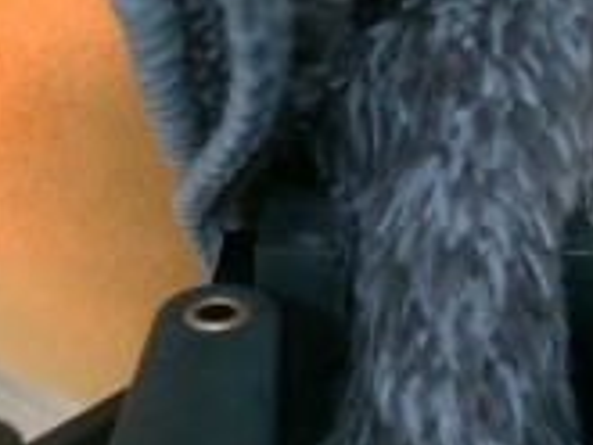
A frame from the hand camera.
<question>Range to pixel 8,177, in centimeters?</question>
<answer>11.8cm</answer>
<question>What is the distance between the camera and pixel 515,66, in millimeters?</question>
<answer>72mm</answer>
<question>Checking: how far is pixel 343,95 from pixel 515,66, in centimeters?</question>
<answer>1.8cm</answer>
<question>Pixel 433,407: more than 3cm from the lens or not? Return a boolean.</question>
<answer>true</answer>
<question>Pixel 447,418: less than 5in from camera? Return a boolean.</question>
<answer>true</answer>
